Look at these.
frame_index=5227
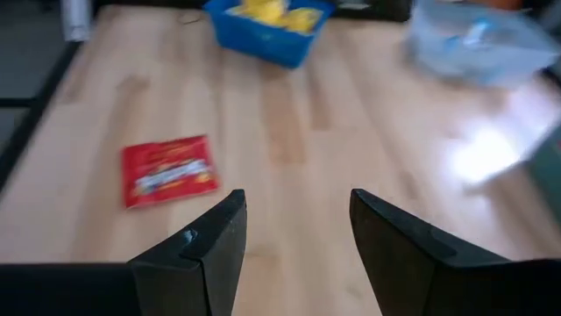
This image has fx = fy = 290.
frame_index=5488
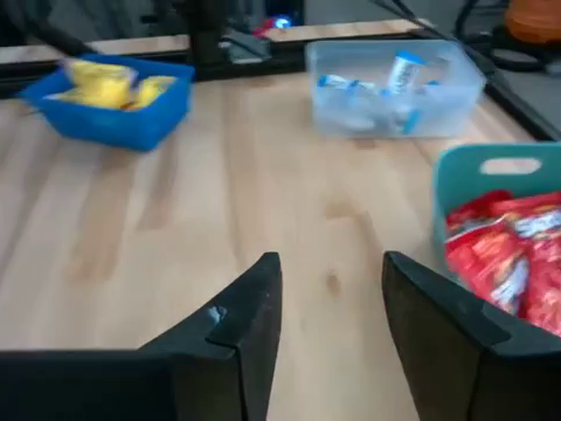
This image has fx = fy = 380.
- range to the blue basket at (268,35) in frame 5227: 0.374 m
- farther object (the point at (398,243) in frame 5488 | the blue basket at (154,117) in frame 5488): The blue basket at (154,117) in frame 5488
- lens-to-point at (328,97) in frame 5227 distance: 0.374 m
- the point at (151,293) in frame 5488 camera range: 0.300 m
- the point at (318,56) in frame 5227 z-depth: 0.434 m
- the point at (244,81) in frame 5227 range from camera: 0.374 m
